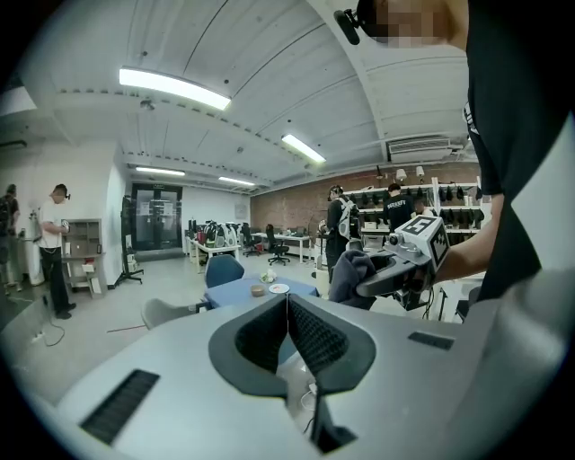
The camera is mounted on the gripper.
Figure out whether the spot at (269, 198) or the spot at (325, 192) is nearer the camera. The spot at (325, 192).
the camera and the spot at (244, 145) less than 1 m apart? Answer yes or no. No.
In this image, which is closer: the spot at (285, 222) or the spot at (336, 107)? The spot at (336, 107).
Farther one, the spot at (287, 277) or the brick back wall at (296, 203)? The brick back wall at (296, 203).
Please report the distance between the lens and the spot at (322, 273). 2.20 m.
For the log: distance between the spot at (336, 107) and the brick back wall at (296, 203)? 3.42 m.
